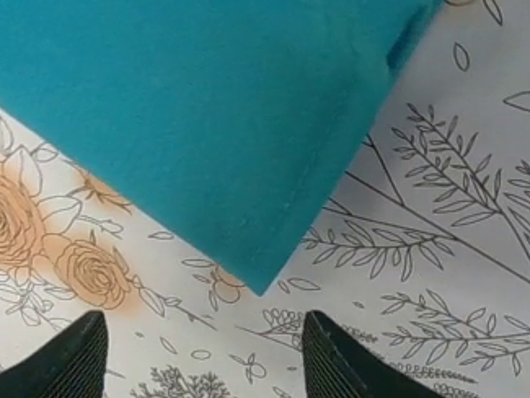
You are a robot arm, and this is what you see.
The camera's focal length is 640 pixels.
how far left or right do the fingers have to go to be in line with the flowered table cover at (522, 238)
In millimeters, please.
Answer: Right by 75 mm.
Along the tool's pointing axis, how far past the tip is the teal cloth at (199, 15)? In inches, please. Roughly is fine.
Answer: About 2 in.
